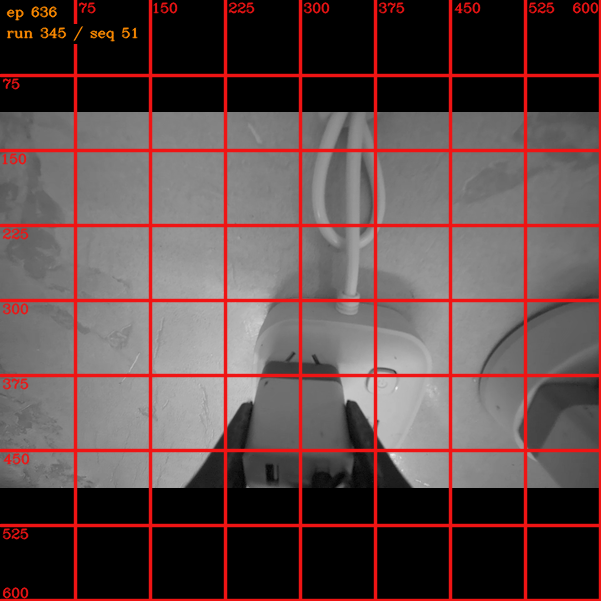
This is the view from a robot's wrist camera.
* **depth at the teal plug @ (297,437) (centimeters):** 7.5
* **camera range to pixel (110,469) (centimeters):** 22.3
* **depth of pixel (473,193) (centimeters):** 10.7
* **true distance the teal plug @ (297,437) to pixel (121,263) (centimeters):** 14.4
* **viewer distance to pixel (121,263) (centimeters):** 13.5
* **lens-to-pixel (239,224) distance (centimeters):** 12.1
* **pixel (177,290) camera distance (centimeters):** 14.0
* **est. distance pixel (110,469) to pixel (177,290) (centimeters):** 22.7
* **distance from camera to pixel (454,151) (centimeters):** 10.1
